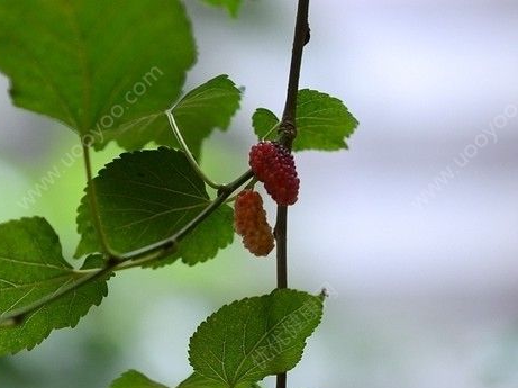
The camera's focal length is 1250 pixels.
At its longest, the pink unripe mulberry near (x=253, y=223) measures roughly 2 centimeters.
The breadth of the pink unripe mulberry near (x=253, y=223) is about 1 centimeter.
